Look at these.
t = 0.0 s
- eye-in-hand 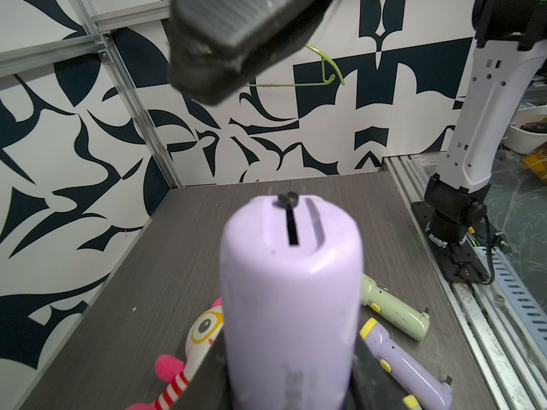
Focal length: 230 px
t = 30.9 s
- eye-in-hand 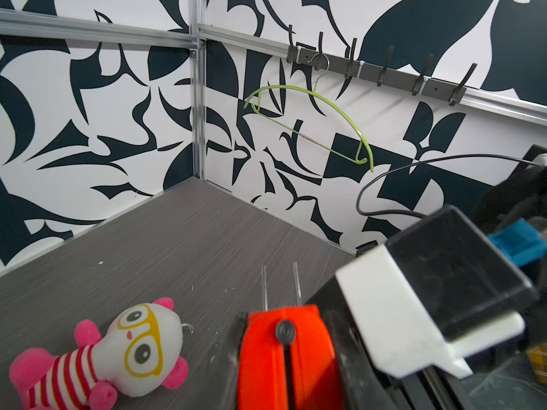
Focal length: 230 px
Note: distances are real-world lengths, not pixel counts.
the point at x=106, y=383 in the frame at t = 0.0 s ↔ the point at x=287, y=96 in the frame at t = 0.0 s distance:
69.1 cm
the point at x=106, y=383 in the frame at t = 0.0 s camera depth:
40.1 cm
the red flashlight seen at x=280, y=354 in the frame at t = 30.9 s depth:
6.7 cm
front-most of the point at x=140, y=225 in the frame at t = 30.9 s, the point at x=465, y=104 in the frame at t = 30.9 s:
The point at x=465, y=104 in the frame at t = 30.9 s
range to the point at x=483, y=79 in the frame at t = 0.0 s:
27.8 cm
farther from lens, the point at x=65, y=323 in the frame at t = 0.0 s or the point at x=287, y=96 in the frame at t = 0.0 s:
The point at x=287, y=96 in the frame at t = 0.0 s
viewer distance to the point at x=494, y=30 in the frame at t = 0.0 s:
25.5 cm
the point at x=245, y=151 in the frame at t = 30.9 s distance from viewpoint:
80.1 cm
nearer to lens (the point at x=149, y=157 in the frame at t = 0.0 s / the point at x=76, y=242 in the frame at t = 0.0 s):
The point at x=76, y=242 in the frame at t = 0.0 s
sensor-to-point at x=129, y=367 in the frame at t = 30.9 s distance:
33.5 cm
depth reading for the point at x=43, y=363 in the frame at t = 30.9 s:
32.5 cm
